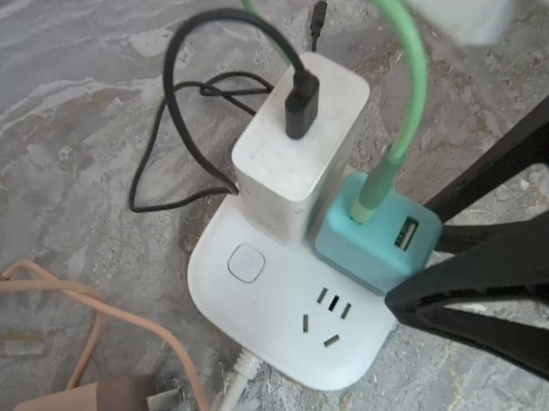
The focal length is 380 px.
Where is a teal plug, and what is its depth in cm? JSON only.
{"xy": [379, 251], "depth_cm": 13.7}
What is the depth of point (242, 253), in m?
0.169
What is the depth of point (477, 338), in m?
0.132
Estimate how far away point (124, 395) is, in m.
0.155
